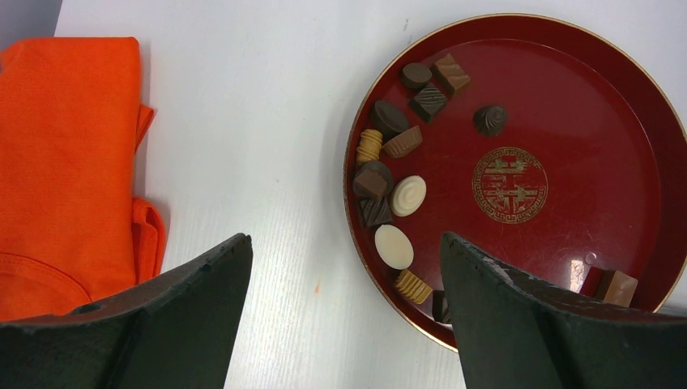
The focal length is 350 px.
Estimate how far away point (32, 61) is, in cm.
30.0
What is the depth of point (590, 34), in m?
0.307
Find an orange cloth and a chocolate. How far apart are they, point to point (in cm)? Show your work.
Orange cloth: at (82, 234), depth: about 28.9 cm
Chocolate: at (428, 103), depth: about 31.0 cm
Gap across the image: about 31.4 cm
Depth gap = 31.0 - 28.9 = 2.1 cm
Total distance = sqrt(gap across the image^2 + depth gap^2) = sqrt(31.4^2 + 2.1^2) = 31.5 cm
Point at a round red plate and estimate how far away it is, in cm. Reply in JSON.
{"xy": [595, 135], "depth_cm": 32.3}
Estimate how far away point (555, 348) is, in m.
0.066
